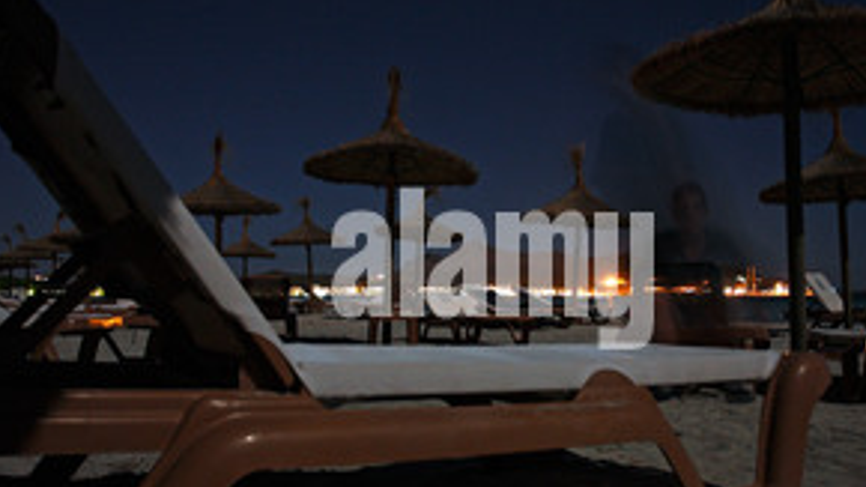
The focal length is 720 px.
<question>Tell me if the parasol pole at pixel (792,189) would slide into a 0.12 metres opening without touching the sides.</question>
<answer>yes</answer>
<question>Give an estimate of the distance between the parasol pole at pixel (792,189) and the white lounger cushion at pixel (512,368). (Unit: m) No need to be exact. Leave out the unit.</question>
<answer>2.9</answer>
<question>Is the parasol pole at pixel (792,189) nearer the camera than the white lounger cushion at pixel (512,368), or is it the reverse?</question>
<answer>white lounger cushion</answer>
